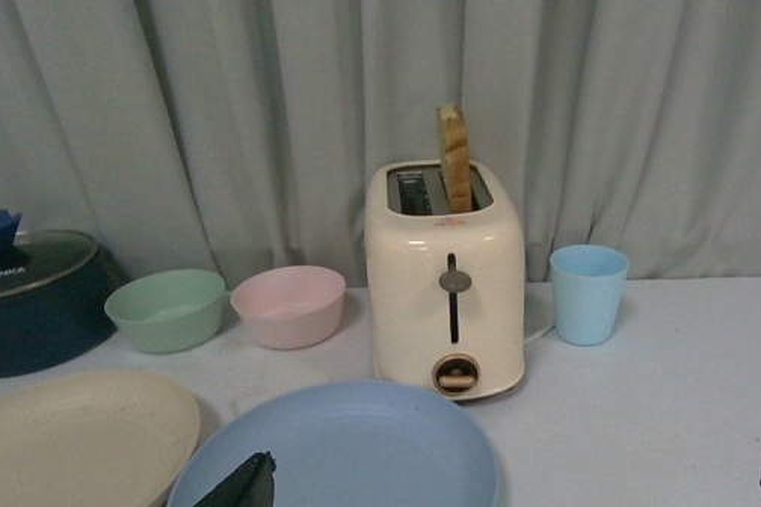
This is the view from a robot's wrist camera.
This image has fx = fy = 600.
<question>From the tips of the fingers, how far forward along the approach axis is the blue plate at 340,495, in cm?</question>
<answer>24.0cm.</answer>
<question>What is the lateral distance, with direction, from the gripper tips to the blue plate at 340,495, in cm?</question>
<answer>Left 8.6cm.</answer>
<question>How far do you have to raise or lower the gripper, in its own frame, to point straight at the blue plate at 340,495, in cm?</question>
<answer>Down 26.0cm.</answer>
